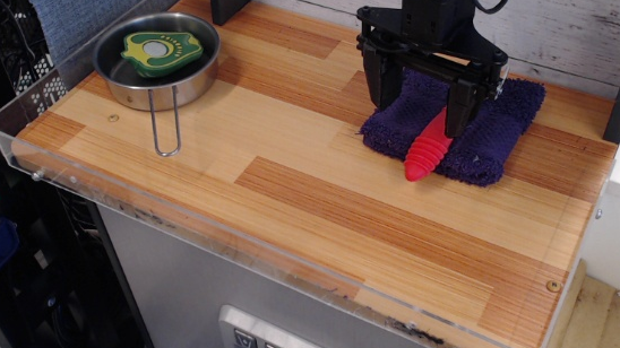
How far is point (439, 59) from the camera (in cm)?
43.4
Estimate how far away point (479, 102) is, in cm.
44.5
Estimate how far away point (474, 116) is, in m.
0.454
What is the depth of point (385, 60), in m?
0.444
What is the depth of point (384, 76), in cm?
45.5
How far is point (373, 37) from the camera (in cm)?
44.6
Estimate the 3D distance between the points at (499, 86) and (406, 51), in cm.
6.4
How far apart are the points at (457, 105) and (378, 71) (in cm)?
5.9
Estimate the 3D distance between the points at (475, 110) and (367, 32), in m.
0.088
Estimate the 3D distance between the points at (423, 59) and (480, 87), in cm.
4.1
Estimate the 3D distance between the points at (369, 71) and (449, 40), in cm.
6.2
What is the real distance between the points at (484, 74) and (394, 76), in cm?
7.0
